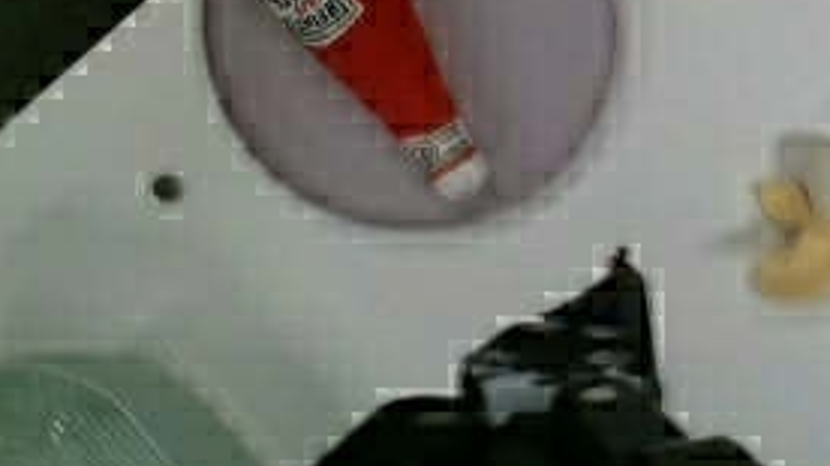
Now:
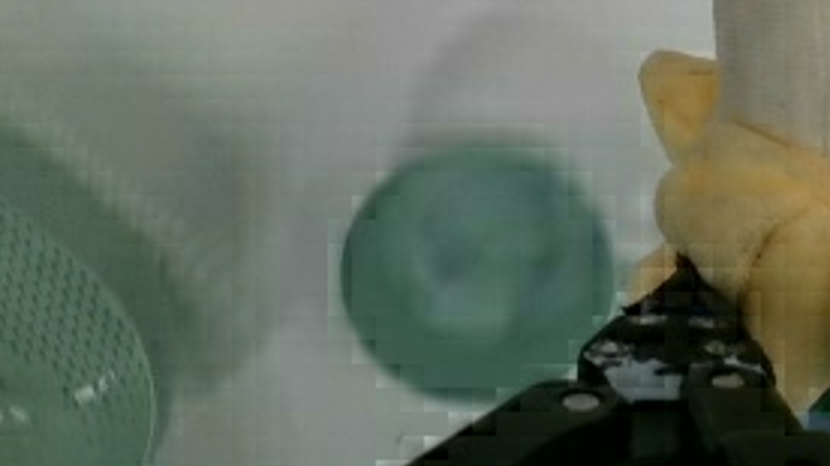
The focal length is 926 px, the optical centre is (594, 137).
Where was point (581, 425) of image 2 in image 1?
on the gripper
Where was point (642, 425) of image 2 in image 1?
on the gripper
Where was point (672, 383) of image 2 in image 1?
on the gripper
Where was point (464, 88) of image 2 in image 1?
out of view
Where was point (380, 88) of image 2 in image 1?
out of view
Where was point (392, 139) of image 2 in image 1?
out of view
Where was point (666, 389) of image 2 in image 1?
on the gripper
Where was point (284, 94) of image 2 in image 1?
out of view
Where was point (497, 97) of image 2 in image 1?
out of view
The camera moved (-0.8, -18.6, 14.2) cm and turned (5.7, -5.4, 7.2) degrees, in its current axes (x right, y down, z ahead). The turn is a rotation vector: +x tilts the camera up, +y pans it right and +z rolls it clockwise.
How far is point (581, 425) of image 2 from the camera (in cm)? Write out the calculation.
Match in image 1: it moves with the camera, so can't triangulate
Depth ~ 10.3 cm
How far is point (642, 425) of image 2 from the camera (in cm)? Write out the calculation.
Match in image 1: it moves with the camera, so can't triangulate
Depth ~ 11.0 cm
